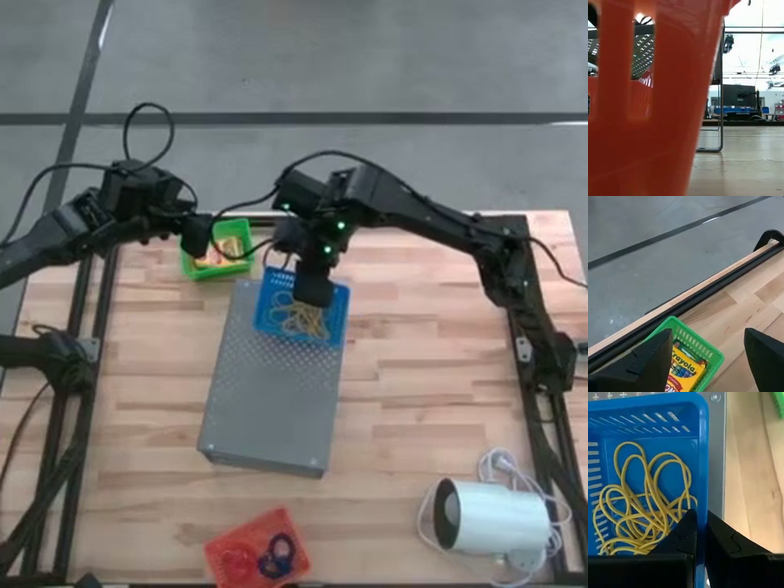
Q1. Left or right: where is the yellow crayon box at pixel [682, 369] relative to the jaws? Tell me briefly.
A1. Going by the photo, left.

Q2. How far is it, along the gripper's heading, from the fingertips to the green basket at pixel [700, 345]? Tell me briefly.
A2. That'd be 16.8cm.

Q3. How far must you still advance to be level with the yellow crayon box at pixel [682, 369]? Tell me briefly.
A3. 14.3cm more.

